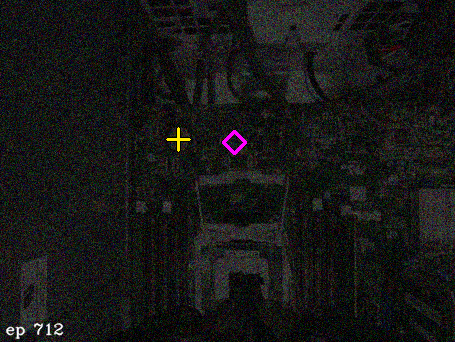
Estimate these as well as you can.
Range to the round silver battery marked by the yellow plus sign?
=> About 22.8 cm.
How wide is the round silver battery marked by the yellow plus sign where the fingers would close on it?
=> My estimate is 2.1 cm.
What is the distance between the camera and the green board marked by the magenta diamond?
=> Somewhere near 23.2 cm.
